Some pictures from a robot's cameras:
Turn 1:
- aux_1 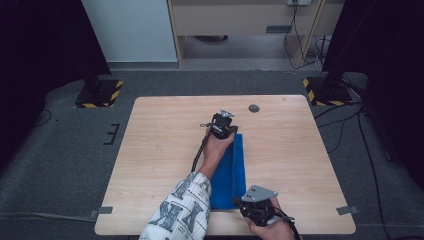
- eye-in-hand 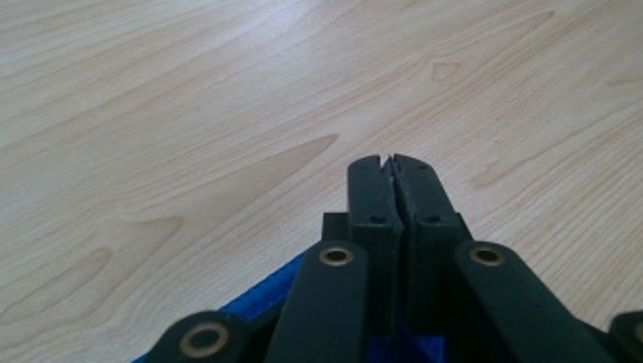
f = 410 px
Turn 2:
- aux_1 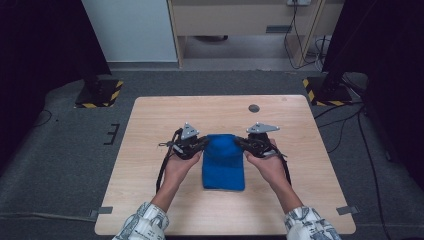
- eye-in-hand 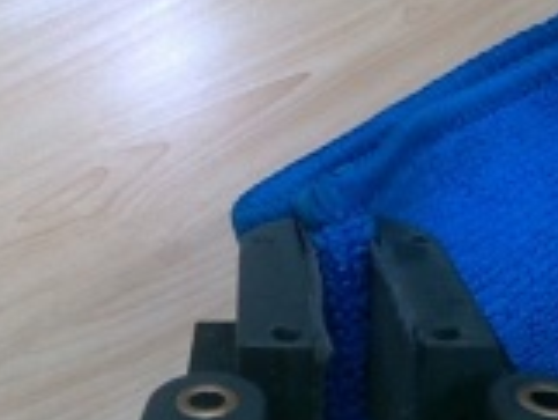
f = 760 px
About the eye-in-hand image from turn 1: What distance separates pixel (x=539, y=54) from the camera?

About 22.4 centimetres.

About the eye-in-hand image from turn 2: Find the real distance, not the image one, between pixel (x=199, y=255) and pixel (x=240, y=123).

About 6.8 centimetres.

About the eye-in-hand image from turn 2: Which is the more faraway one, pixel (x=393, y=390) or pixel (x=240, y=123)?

Pixel (x=240, y=123).

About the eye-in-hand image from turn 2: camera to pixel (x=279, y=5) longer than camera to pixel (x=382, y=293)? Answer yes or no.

Yes.

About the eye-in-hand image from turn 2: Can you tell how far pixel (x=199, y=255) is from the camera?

About 24.7 centimetres.

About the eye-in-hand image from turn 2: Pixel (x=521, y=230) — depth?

About 11.4 centimetres.

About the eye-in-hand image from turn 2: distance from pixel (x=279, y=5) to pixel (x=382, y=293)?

About 28.5 centimetres.

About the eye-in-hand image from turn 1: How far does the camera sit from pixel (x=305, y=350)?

About 5.3 centimetres.

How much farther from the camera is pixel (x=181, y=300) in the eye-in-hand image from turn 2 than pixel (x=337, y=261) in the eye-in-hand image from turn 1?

16.0 centimetres.

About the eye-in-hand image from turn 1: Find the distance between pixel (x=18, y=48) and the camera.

About 19.0 centimetres.

